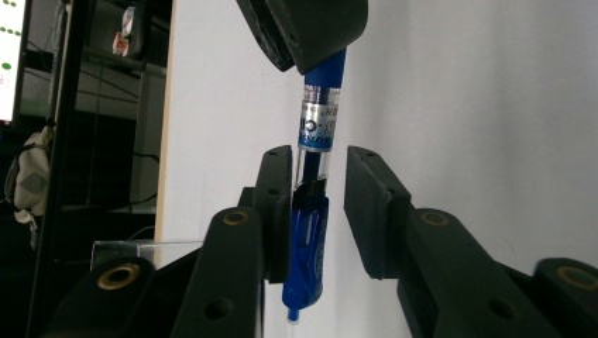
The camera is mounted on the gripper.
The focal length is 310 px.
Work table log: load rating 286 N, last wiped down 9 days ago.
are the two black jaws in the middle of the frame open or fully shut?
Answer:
open, with a gap between
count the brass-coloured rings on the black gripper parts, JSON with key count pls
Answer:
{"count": 4}
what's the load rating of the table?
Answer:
286 N
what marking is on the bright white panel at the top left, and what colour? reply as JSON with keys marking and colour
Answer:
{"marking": "dots", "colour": "green"}
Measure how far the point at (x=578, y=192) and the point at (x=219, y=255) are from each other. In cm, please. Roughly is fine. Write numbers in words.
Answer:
twelve centimetres
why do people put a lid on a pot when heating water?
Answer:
It keeps the heat in so the water boils faster.
